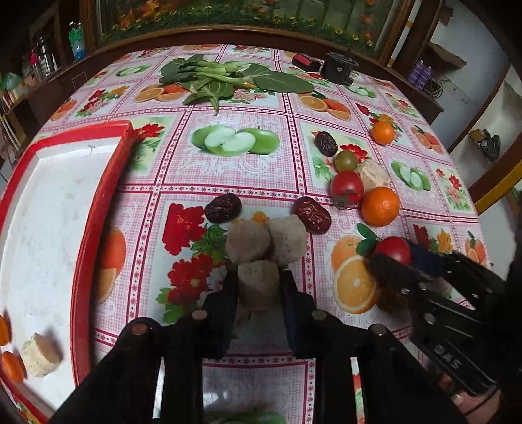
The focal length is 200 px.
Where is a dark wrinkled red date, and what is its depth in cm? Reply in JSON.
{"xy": [316, 218], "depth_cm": 13.6}
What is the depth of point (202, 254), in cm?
13.1
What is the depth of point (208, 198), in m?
0.151
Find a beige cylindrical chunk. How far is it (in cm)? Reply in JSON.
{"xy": [258, 277], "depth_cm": 10.7}
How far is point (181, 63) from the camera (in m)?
0.240
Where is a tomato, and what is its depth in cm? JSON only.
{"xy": [346, 189], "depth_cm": 14.5}
